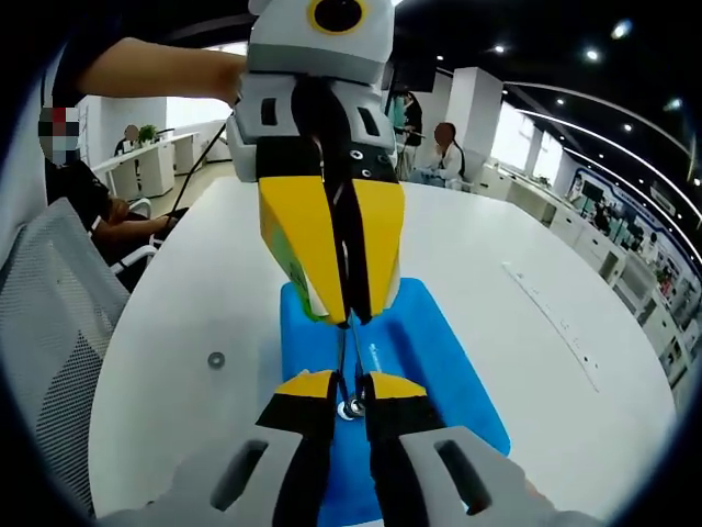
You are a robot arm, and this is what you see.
(1) From where the camera sits, does the container near <440, 351> lie nearer than the spot at <542, 180>? (Y/N)
Solution: Y
(2) From where the camera sits, does the spot at <162, 298> lie nearer than the washer near <216, 358>? (Y/N)
Solution: N
(3) From where the camera sits, does the spot at <504, 401> lie nearer than the spot at <361, 204>? (Y/N)
Solution: N
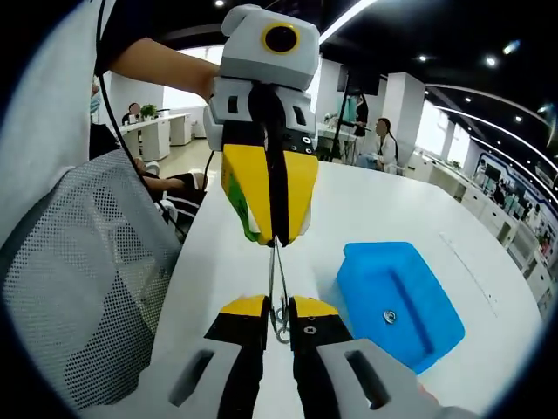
(4) From where the camera sits, does the spot at <319, 226> lie nearer than the spot at <397, 349>? (Y/N)
Solution: N
(5) From where the camera sits, does the spot at <166, 342> lie nearer than the spot at <268, 261>? (Y/N)
Solution: Y
(6) From where the camera sits, does the spot at <404, 298> lie nearer than the spot at <316, 204>? (Y/N)
Solution: Y
